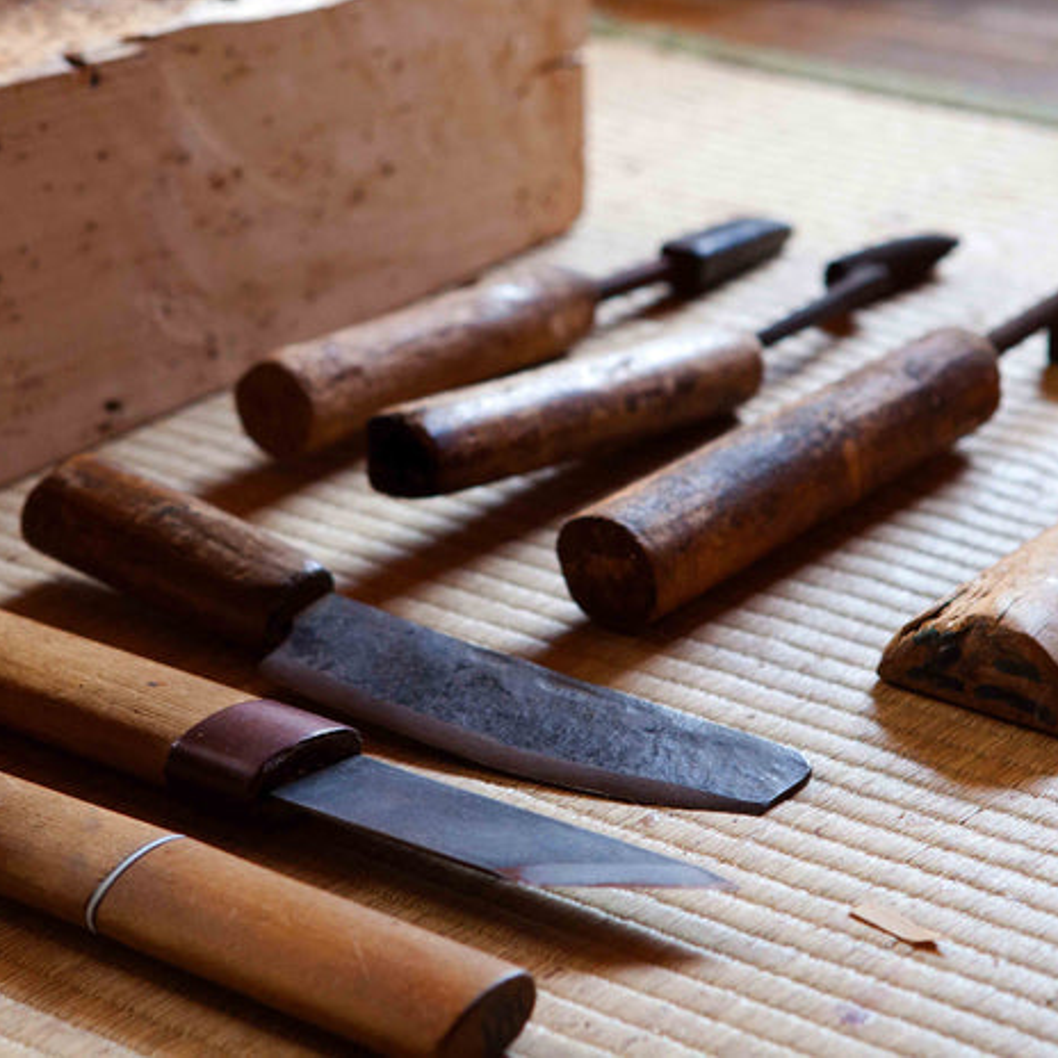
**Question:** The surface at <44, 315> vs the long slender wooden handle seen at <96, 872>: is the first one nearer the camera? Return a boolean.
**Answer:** false

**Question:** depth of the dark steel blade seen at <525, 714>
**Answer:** 80cm

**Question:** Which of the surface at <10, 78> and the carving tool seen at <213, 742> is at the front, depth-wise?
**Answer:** the carving tool seen at <213, 742>

